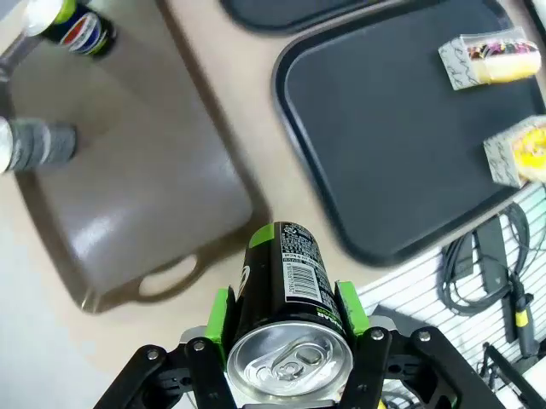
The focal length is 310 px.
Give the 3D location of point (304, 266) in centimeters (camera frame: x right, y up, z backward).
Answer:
(1.1, -2.0, -13.0)

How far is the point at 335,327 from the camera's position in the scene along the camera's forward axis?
9.9 centimetres

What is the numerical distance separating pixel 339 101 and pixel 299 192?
4.19 inches

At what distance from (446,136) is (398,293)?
1.032 ft

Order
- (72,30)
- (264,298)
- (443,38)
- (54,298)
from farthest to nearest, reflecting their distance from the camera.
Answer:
(54,298) → (443,38) → (72,30) → (264,298)

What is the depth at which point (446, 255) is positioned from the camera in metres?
0.493

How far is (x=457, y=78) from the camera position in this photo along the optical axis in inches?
11.00

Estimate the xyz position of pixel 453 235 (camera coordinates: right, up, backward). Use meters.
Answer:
(0.214, -0.019, -0.337)

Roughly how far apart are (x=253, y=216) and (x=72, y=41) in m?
0.267

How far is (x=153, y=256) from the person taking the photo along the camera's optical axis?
340 mm

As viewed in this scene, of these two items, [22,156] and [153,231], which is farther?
[153,231]

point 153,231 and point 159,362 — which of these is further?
point 153,231

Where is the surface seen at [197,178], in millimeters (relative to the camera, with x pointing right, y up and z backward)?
(-87, 45, -319)

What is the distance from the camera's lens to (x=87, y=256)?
34.2 centimetres

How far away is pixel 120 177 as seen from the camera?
31.8cm

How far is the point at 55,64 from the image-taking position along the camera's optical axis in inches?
11.09

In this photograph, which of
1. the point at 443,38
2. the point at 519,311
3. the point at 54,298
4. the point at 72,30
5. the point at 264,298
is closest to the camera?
the point at 264,298

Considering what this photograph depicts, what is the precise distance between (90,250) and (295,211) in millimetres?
261

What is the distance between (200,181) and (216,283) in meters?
0.120

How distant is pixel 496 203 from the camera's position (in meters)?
0.323

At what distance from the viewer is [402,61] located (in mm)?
291

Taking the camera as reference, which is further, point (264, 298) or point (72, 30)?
point (72, 30)

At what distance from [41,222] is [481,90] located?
1.895ft
